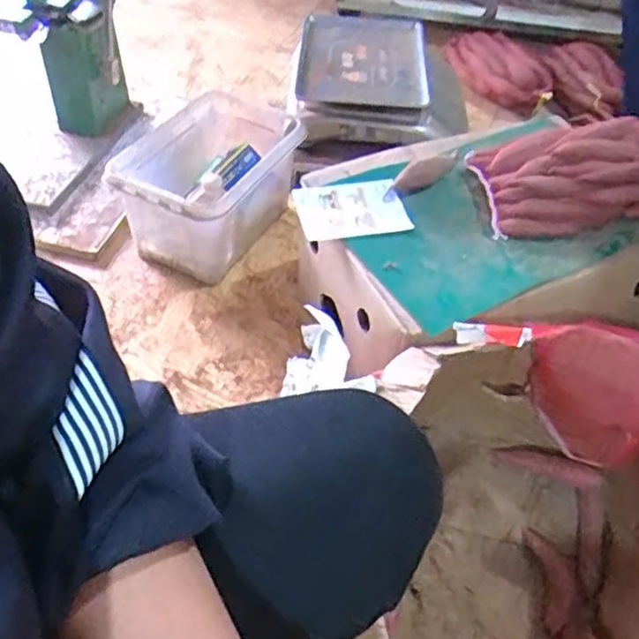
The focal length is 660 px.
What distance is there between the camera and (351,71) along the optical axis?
3.308ft

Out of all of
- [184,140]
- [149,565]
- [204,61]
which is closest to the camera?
[149,565]

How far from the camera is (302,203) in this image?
841 mm

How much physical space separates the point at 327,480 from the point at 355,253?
455mm

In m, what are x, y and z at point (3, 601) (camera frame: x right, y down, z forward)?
(-0.113, 0.101, 0.238)

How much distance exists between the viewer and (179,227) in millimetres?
965

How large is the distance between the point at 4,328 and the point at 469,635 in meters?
0.65

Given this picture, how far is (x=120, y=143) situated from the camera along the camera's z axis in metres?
1.12

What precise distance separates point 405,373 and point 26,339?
0.49 metres

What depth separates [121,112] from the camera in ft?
3.65

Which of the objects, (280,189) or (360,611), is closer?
(360,611)

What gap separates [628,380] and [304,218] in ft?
1.36

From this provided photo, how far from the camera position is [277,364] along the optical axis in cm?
94.2

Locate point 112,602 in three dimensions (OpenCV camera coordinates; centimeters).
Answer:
(-9.6, 13.1, 30.5)

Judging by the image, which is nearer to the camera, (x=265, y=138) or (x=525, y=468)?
(x=525, y=468)

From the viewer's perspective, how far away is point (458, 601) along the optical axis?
2.443ft

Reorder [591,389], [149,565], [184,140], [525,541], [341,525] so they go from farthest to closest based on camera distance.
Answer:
[184,140] > [525,541] > [591,389] > [341,525] > [149,565]

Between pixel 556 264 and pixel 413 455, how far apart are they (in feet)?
1.54

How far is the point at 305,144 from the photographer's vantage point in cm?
103.7

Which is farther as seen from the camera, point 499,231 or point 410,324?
point 499,231

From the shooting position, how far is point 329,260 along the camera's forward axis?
0.84m

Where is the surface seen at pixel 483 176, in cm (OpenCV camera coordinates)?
(20.8, -18.1, 84.0)

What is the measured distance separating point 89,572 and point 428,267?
1.816 ft
